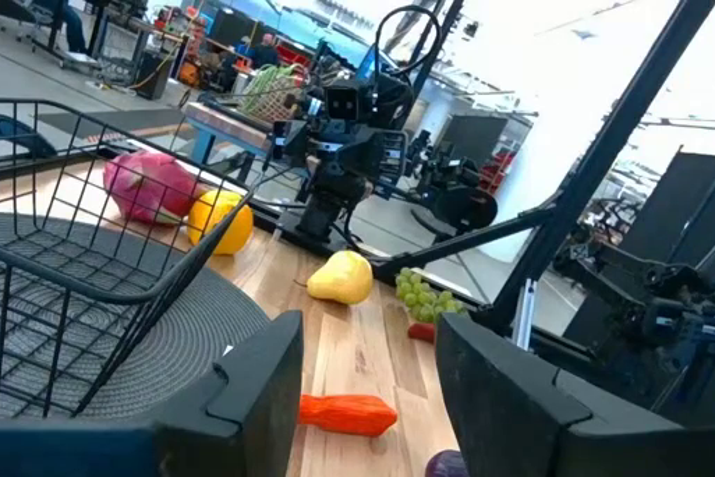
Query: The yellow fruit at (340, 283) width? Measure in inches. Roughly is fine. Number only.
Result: 3
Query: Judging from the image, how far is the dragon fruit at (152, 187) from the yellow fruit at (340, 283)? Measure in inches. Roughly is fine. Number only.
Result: 10
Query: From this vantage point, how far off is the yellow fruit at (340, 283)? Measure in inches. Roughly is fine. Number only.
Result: 23
